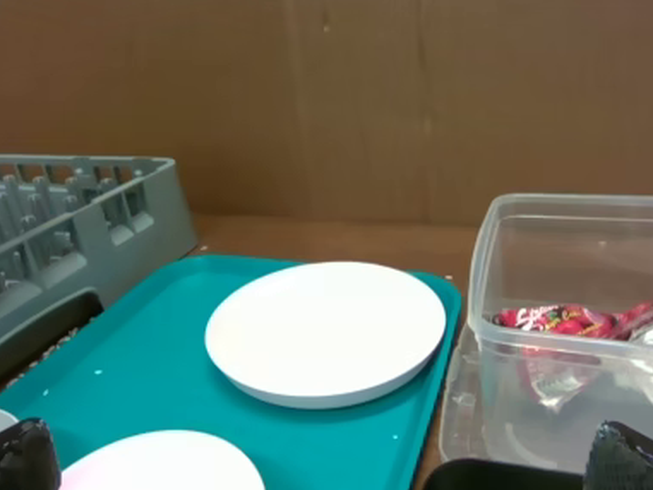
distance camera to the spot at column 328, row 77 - 609 millimeters
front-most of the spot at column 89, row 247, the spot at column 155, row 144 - The spot at column 89, row 247
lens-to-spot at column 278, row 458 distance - 338 millimeters
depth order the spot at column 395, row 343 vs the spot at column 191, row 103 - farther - The spot at column 191, row 103
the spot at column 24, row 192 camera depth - 694 millimeters
